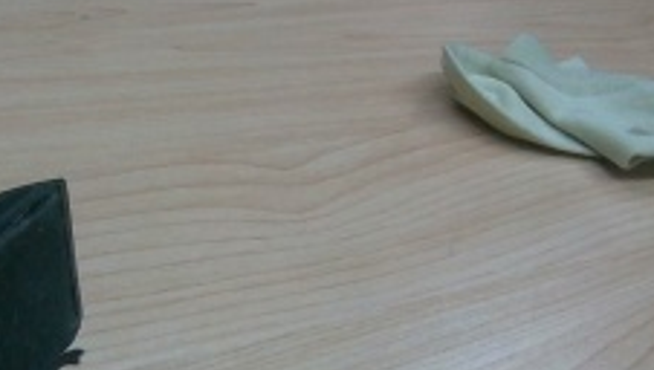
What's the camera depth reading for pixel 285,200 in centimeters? 21.6 centimetres
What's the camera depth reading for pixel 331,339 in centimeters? 16.9 centimetres
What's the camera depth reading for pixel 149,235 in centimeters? 19.5 centimetres
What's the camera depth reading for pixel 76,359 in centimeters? 15.4 centimetres
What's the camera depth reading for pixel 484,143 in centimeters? 25.9 centimetres
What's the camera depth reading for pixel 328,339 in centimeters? 16.9 centimetres
